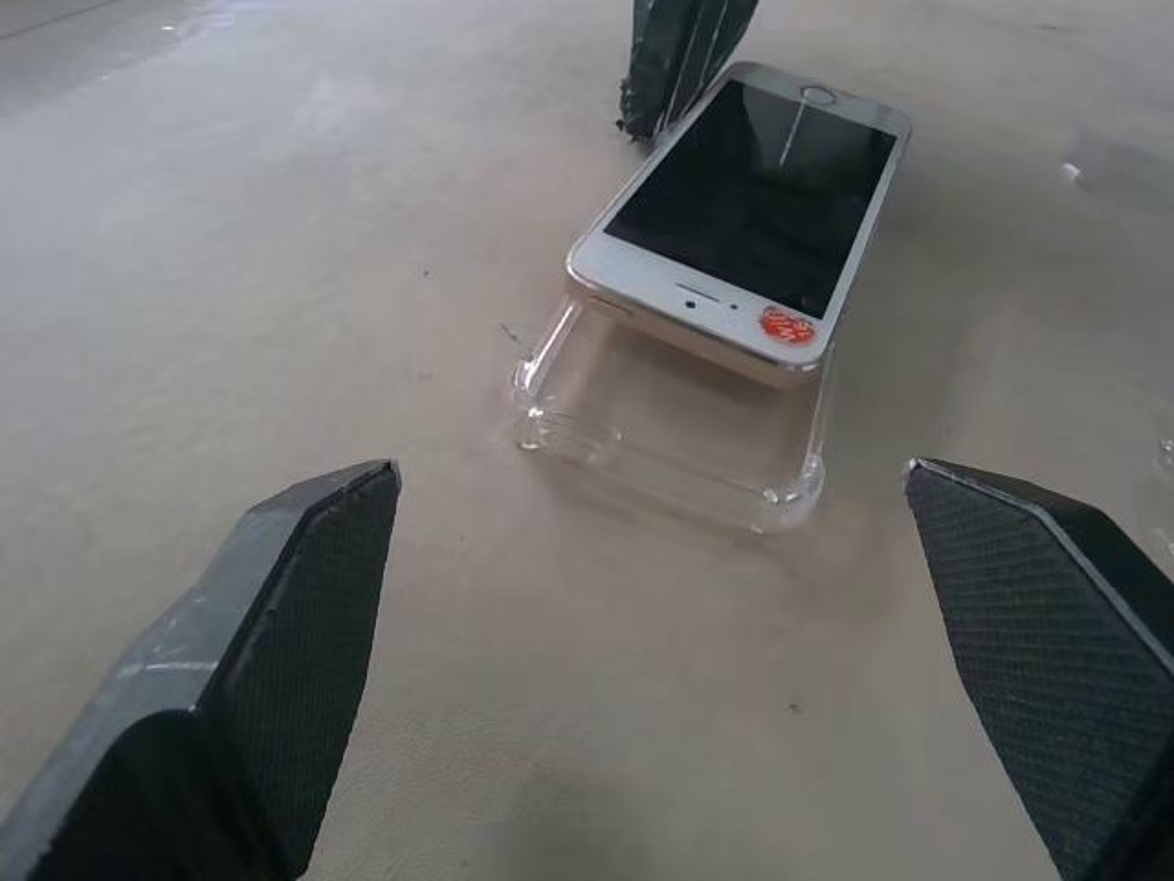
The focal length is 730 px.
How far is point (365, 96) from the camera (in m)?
0.22
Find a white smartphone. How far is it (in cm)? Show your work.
Pixel: (727, 248)
Edge pixels: (641, 170), (860, 258)
Apparent span = √((860 - 641)² + (258 - 170)²) = 236 px
True span ≈ 5.7 cm
Depth = focal length · true span / apparent span = 730 · 5.7 / 236 = 17.6 cm
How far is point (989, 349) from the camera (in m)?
0.18
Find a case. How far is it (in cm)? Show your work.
Pixel: (723, 445)
Edge pixels: (512, 386), (820, 445)
Apparent span = √((820 - 512)² + (445 - 386)²) = 314 px
True span ≈ 6.6 cm
Depth = focal length · true span / apparent span = 730 · 6.6 / 314 = 15.3 cm
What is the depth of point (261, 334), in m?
0.16
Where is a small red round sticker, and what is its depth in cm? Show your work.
Pixel: (789, 329)
Edge pixels: (760, 316), (814, 339)
Apparent span = √((814 - 760)² + (339 - 316)²) = 59 px
True span ≈ 1.2 cm
Depth = focal length · true span / apparent span = 730 · 1.2 / 59 = 14.8 cm
